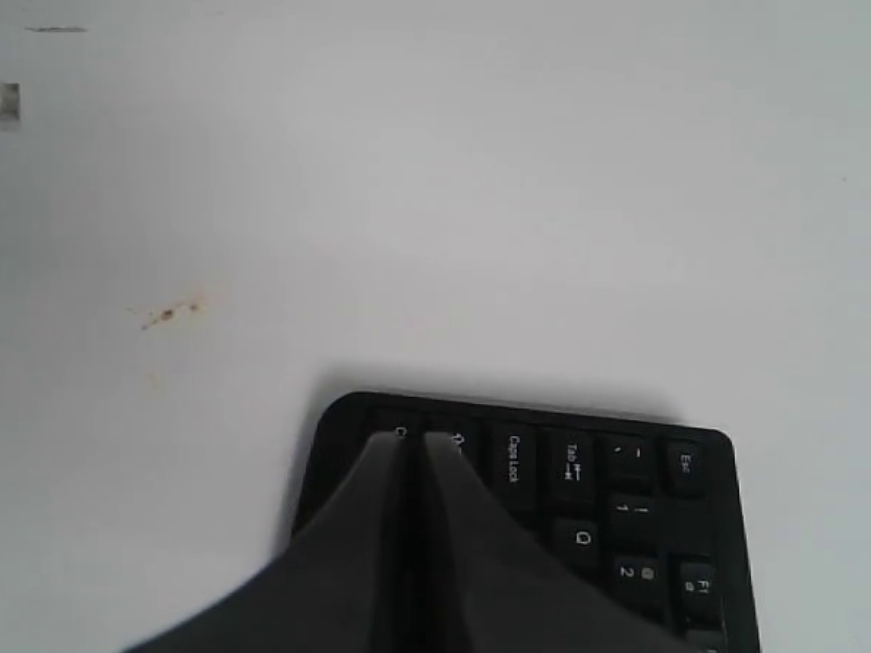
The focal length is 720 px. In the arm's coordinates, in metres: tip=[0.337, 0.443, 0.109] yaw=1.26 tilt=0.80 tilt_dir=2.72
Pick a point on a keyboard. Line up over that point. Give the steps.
Keyboard: pixel (631, 501)
Going straight down, the gripper lands at: (353, 590)
Offset right in the image ≈ 0.085 m
Offset up in the image ≈ 0.027 m
Image right, in the arm's axes = (cos(yaw), sin(yaw)) = (cos(1.26), sin(1.26)) = (0.306, 0.952)
Image up, in the arm's axes = (-sin(yaw), cos(yaw)) = (-0.952, 0.306)
Move = offset right * image right + offset up * image up = 0.085 * (0.306, 0.952) + 0.027 * (-0.952, 0.306) = (0.000, 0.089) m
New position = tip + move = (0.337, 0.443) + (0.000, 0.089) = (0.337, 0.532) m
Length of the move = sqrt(0.000^2 + 0.089^2) = 0.089 m
Lined up already (within 0.02 m)? 0.089 >= 0.02, so no
